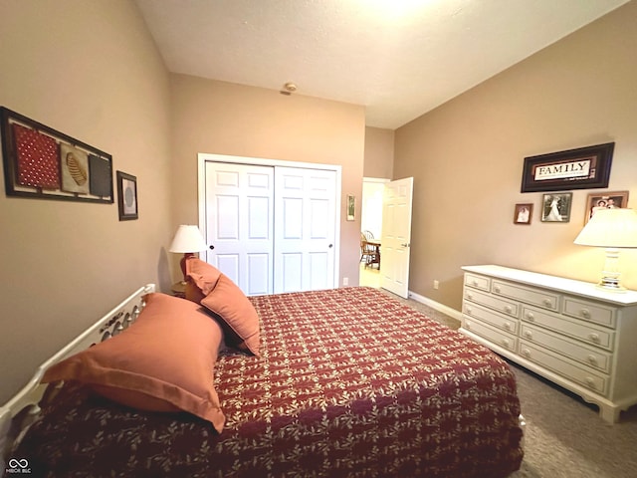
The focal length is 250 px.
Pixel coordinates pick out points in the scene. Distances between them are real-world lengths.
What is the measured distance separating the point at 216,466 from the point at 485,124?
12.3 feet

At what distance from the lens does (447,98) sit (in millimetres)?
3312

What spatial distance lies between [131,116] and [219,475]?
2132mm

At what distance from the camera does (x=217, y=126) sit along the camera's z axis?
3029 mm

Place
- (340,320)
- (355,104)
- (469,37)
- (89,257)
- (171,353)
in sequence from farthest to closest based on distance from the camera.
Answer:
(355,104) > (469,37) > (340,320) > (89,257) > (171,353)

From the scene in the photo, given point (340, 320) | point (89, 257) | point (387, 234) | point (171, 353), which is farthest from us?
point (387, 234)

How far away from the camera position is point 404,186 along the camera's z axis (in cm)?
397

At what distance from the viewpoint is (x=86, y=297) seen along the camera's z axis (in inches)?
47.0

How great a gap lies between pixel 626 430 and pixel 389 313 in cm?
162

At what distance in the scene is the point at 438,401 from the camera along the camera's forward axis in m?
1.05

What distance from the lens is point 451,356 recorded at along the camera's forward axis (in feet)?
4.12

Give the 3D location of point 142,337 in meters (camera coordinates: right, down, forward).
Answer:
(-0.63, 0.35, 0.89)

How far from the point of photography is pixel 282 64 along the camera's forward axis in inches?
104

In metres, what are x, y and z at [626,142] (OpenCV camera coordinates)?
(2.30, -0.72, 1.86)

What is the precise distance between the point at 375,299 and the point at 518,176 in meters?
2.05

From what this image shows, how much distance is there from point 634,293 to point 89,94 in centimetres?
358

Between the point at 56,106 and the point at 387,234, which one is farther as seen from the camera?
the point at 387,234

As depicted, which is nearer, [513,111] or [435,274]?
[513,111]

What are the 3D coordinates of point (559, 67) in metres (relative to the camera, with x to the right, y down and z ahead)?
(2.16, -1.54, 2.23)

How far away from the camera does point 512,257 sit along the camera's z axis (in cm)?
265

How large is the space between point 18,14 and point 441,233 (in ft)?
13.0

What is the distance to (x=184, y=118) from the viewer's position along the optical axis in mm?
2918

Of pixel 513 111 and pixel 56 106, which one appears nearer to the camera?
pixel 56 106
